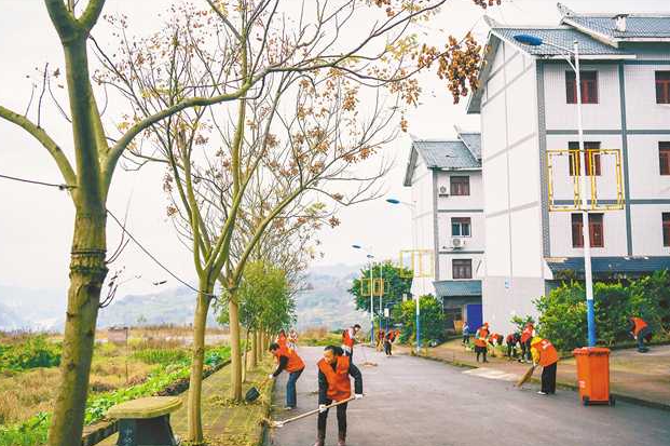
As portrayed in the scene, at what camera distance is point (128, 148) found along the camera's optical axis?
11.0 meters

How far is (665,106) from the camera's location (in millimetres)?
27393

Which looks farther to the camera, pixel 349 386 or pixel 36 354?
pixel 36 354

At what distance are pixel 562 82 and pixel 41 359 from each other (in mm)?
24243

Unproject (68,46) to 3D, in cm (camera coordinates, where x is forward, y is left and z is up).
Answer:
(426, 179, 118)

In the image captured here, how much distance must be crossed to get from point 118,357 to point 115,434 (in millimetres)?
18947

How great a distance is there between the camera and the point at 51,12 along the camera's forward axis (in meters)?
4.12

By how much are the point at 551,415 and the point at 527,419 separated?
2.40 feet

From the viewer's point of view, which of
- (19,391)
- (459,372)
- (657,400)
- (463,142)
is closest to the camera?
(657,400)

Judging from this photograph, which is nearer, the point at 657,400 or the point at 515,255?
the point at 657,400

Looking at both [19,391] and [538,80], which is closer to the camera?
[19,391]

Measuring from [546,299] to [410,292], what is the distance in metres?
31.5

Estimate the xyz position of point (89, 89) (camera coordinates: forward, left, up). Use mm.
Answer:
(4411, 1710, 930)

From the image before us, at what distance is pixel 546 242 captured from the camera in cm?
2657

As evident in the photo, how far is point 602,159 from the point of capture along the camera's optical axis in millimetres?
26926

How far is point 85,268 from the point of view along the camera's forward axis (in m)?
4.50

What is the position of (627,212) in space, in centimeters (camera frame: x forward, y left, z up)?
(2696, -1237, 46)

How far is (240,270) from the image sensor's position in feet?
41.2

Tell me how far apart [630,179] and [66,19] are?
27.1 metres

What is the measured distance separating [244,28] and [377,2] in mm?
3084

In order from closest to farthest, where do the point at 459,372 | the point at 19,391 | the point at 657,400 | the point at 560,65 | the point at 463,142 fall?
the point at 657,400
the point at 19,391
the point at 459,372
the point at 560,65
the point at 463,142

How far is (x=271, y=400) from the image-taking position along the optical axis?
15.5 metres

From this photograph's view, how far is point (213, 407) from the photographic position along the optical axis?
1323 centimetres
